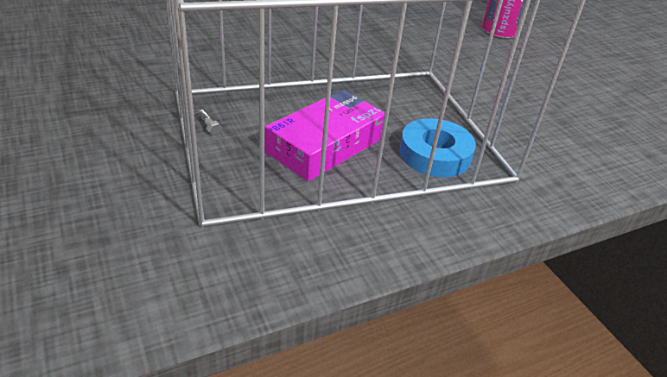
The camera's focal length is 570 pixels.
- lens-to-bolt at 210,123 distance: 55.0 centimeters
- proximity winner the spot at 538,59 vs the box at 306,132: the box at 306,132
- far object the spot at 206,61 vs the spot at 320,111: the spot at 206,61
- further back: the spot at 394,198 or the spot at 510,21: the spot at 510,21
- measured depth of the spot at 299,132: 51.9 centimeters
